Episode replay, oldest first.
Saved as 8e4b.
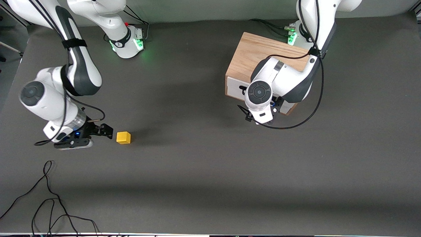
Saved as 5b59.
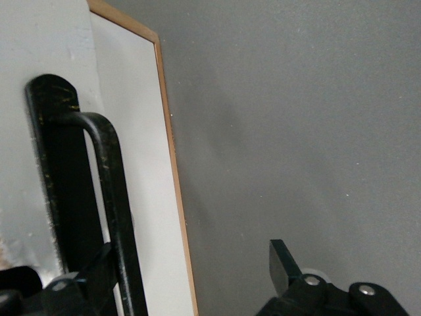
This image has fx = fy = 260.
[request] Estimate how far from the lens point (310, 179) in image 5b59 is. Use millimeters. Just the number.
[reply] 256
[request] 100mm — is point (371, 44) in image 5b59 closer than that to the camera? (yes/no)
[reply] no
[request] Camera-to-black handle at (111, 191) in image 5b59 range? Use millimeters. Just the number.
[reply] 122
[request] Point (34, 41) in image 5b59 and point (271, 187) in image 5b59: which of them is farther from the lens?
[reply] point (271, 187) in image 5b59
